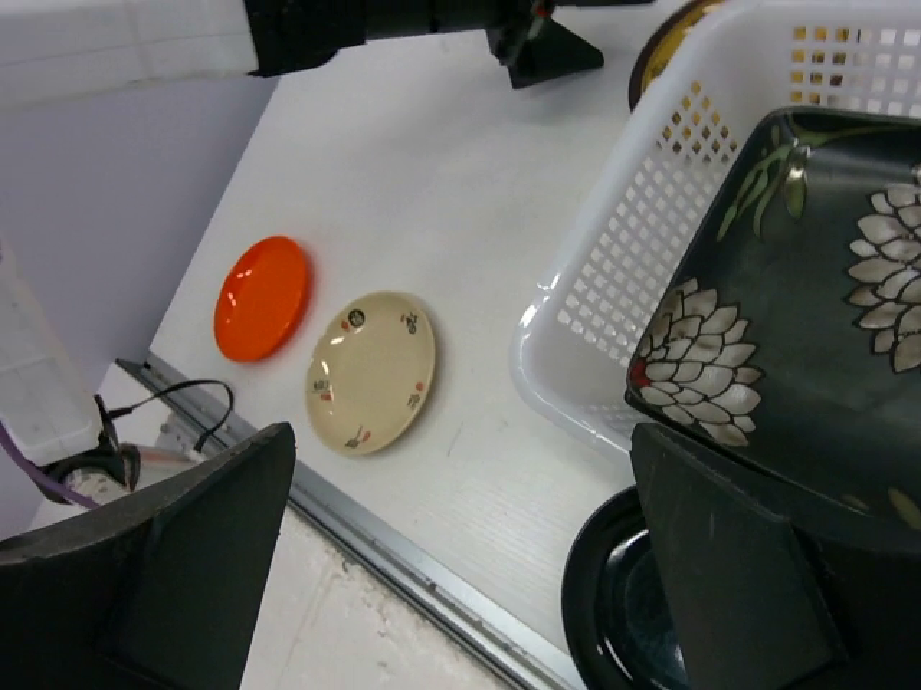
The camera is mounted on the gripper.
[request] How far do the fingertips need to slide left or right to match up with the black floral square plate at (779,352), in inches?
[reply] The TCP must translate sideways to align with the black floral square plate at (779,352), by 6.5 in to the right.
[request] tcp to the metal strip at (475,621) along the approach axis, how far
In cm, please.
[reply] Along where the gripper points, the separation between its tips and the metal strip at (475,621) is 3.9 cm.
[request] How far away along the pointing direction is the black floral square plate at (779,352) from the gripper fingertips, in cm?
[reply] In the gripper's forward direction, the gap from the tips to the black floral square plate at (779,352) measures 10.9 cm.
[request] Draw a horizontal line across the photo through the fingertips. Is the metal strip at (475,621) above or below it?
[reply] In the photo, the metal strip at (475,621) is below the fingertips.
